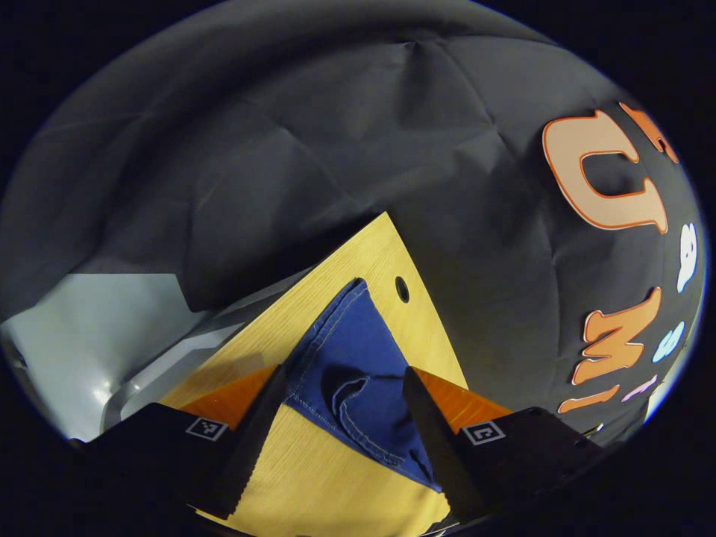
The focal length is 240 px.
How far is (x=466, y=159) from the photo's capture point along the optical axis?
25.4cm

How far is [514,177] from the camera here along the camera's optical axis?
0.810ft

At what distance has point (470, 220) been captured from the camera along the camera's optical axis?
304 millimetres

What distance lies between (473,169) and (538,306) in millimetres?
253

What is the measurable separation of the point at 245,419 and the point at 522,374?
0.506 m

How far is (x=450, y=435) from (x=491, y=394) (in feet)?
1.737

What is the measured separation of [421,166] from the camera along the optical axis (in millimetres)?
277

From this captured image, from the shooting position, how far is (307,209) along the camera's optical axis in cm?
32.7

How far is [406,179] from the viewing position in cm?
29.4

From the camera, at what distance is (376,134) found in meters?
0.248

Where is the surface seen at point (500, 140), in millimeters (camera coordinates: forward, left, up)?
(221, -182, 184)

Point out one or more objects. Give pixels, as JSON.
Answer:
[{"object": "jeans", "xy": [347, 335]}]

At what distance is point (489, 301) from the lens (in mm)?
341

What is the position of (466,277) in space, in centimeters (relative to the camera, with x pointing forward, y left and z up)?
(34.7, -17.0, -1.6)

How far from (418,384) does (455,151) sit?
290mm

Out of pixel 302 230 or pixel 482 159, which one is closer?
pixel 482 159

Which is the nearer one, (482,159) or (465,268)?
(482,159)
